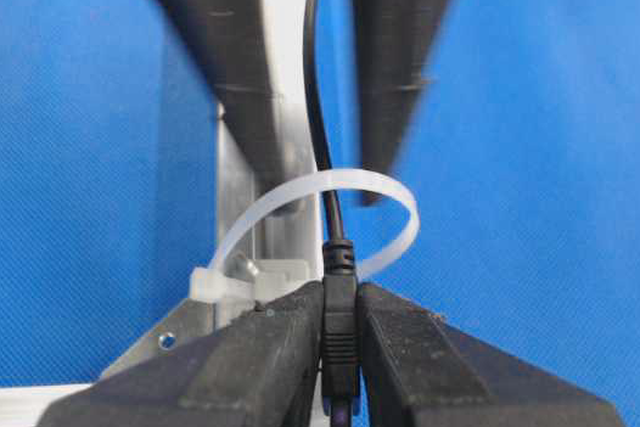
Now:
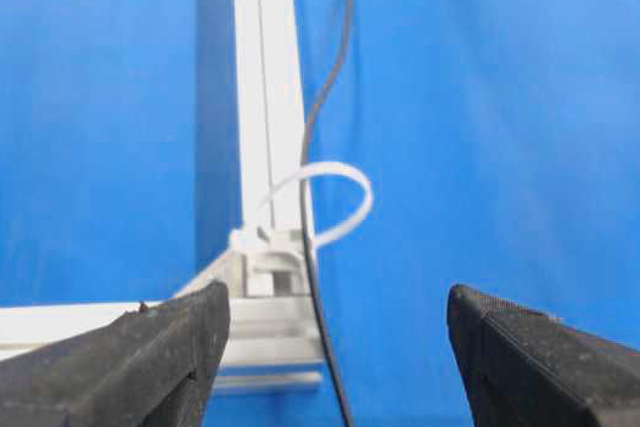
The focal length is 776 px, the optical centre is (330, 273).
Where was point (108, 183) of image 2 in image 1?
[29, 178]
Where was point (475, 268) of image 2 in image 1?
[568, 306]
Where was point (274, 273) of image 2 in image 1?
hidden
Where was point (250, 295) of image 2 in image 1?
hidden
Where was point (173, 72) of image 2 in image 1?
[130, 13]
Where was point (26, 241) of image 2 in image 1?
out of view
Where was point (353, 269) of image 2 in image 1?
hidden
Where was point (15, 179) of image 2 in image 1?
out of view
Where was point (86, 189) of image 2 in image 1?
out of view
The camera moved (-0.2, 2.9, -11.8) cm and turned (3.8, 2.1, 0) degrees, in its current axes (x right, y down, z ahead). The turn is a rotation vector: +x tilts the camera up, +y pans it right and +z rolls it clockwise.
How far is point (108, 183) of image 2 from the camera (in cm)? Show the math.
Same point in image 1: (29, 178)
Lens distortion: small
With the camera's turn undone = (29, 178) rotated by (-3.8, -2.1, 0) degrees = (-2, 229)
Shift in x = -2 - 108 = -110 px
Pixels from centre = -2 - 330 = -332 px
Depth = (focal length * move right - pixels from centre * move ahead) / shift = (776 * (-0.2) - (-332) * (-11.8)) / (-110) = (-155.2 - 3917.6) / (-110) = -4072.8 / (-110) = 37.0 cm
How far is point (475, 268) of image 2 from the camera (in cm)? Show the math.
Same point in image 1: (568, 306)
Lens distortion: small
With the camera's turn undone = (568, 306) rotated by (-3.8, -2.1, 0) degrees = (538, 357)
Shift in y = 357 - 268 = 89 px
Pixels from centre = 357 - 273 = 84 px
Depth = (focal length * move down - pixels from centre * move ahead) / shift = (776 * 2.9 - 84 * (-11.8)) / 89 = (2250.4 - (-991.2)) / 89 = 3241.6 / 89 = 36.4 cm
